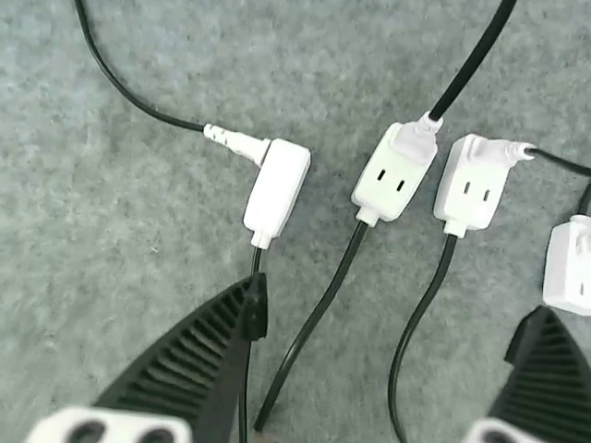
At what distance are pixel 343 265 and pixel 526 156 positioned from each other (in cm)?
10.8

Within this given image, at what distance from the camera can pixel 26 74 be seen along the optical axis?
234 millimetres

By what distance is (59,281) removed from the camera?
0.227m

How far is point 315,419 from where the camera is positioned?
0.234 m

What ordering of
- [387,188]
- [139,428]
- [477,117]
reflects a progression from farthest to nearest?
[477,117], [387,188], [139,428]

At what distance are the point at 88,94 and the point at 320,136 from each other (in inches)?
5.27

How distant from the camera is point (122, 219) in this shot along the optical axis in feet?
0.762

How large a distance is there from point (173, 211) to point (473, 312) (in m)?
0.184

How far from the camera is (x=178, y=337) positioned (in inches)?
3.71

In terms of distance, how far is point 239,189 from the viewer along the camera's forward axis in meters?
0.240

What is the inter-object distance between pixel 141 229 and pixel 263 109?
0.321ft

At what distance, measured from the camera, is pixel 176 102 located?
0.240 meters

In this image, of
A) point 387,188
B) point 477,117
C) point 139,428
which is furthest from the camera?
point 477,117

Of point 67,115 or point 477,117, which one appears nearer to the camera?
point 67,115

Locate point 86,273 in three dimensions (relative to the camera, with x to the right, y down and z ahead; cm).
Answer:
(-11.9, 2.8, 22.8)

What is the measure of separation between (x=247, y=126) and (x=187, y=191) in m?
0.051

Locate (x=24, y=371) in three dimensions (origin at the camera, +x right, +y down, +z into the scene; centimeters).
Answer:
(-14.9, 8.0, 22.1)

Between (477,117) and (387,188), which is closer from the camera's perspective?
(387,188)

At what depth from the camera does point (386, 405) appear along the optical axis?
238mm

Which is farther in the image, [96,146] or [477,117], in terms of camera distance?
[477,117]

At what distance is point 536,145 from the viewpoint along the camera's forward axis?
0.852ft

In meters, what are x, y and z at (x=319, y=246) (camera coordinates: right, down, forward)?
(0.009, 0.015, 0.241)

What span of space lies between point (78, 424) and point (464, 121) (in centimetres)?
25.0
